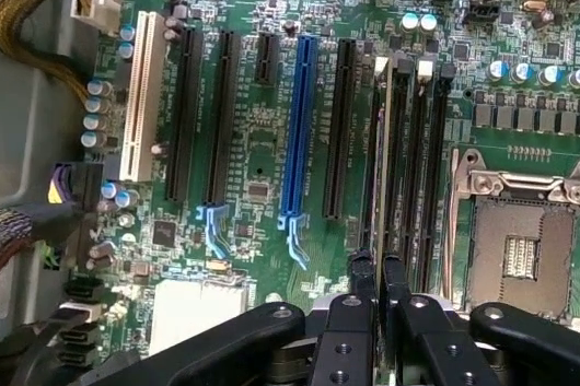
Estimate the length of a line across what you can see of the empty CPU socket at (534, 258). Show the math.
True size: about 4.7 cm
Edge pixels: (473, 253), (569, 262)
Apparent size = sqrt((569 - 473)^2 + (262 - 253)^2) = 96 px
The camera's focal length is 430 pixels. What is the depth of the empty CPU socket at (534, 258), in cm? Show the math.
Depth = focal length * true size / apparent size = 430 * 4.7 / 96 = 21.1 cm
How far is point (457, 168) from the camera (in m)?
0.216
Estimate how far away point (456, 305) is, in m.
0.213
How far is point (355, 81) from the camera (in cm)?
22.0
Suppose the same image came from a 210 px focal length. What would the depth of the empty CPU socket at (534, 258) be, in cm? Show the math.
Depth = focal length * true size / apparent size = 210 * 4.7 / 96 = 10.3 cm
